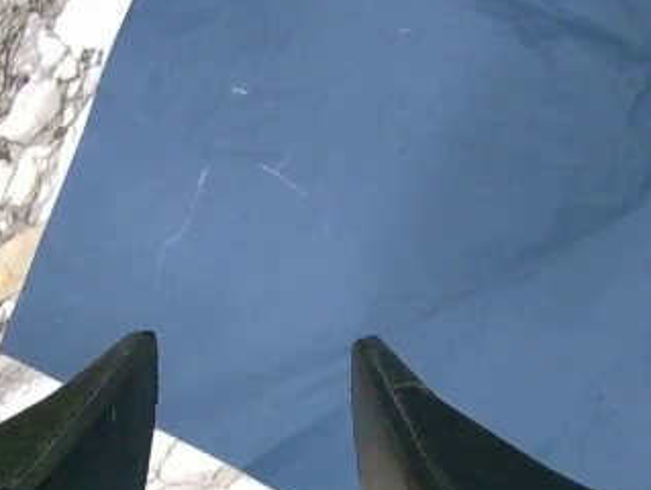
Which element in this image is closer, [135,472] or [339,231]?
[135,472]

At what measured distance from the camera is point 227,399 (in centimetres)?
40.9

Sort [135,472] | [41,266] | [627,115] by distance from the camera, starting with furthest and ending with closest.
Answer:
[41,266] → [627,115] → [135,472]

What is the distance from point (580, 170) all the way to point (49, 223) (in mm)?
267

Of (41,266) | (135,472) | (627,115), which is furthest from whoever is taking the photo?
(41,266)

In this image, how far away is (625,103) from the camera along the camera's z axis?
0.383m

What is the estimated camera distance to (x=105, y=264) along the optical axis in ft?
1.344

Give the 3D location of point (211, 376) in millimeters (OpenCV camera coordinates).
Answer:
(-59, 68, 408)

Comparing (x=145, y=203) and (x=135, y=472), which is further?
(x=145, y=203)

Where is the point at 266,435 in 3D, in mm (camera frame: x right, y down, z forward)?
(-31, 98, 408)

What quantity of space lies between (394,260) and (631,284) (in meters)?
0.113

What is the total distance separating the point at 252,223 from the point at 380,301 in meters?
0.075

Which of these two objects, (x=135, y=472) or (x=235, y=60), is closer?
(x=135, y=472)

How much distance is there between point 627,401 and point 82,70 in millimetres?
316

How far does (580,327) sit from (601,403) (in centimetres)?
3.8

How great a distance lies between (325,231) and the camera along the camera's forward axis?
39.9 cm

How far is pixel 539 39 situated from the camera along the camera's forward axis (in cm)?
38.5

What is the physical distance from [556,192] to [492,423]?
116 millimetres

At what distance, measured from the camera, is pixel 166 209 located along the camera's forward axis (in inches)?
15.94

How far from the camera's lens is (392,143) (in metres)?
0.394

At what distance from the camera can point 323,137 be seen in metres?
0.396

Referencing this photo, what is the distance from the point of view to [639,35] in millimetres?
381

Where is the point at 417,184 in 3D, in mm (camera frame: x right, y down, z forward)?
(44, -29, 394)
